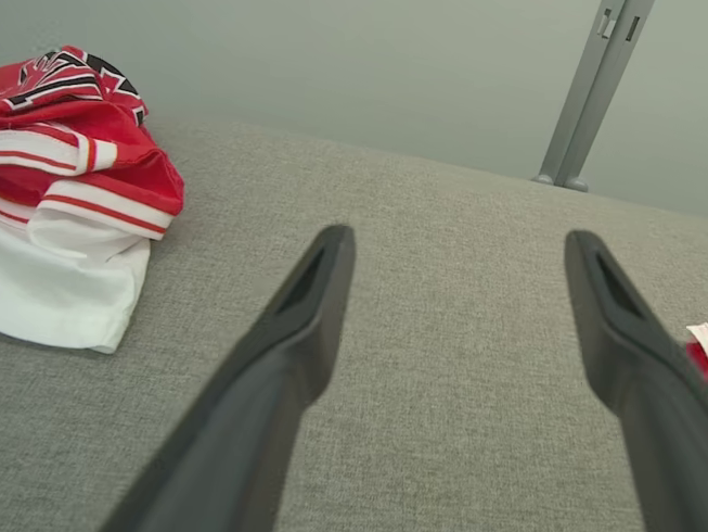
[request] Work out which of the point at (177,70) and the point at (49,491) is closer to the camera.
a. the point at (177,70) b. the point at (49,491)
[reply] b. the point at (49,491)
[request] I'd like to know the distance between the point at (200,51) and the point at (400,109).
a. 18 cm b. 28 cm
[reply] b. 28 cm
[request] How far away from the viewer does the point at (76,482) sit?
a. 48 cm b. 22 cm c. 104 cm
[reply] b. 22 cm
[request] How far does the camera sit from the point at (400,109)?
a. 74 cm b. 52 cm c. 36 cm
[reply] a. 74 cm
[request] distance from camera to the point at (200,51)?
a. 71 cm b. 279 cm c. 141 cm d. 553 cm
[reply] a. 71 cm
